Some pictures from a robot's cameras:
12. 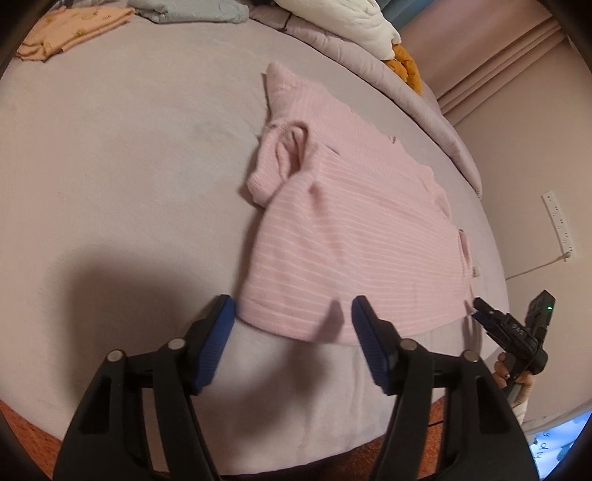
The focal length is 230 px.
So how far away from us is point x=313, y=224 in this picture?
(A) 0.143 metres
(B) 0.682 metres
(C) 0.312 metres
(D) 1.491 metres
(A) 0.143 metres
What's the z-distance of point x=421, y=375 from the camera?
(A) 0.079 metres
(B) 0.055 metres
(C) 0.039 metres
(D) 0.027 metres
(B) 0.055 metres
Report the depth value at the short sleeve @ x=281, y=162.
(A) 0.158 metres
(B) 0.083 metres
(A) 0.158 metres
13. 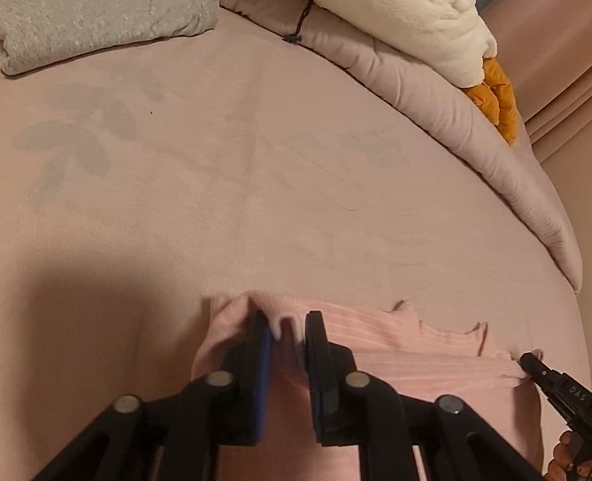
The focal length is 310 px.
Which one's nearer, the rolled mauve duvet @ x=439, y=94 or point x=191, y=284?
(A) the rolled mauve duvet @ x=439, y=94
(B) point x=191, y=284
(B) point x=191, y=284
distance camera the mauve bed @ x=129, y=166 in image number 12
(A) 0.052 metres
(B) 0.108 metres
(B) 0.108 metres
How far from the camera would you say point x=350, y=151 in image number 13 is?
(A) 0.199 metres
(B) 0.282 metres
(B) 0.282 metres
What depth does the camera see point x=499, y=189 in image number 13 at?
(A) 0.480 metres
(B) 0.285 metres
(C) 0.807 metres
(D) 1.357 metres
(A) 0.480 metres
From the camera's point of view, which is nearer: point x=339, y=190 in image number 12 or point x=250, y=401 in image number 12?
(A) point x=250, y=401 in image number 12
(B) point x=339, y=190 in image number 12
(A) point x=250, y=401 in image number 12
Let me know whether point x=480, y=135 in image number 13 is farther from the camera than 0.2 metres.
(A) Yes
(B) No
(A) Yes
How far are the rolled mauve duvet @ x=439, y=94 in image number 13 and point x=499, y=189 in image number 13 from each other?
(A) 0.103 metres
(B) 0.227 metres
(B) 0.227 metres
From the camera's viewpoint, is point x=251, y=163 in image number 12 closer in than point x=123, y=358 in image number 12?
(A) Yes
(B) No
(B) No
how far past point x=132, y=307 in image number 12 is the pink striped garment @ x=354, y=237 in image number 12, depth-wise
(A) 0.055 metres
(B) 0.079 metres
(B) 0.079 metres
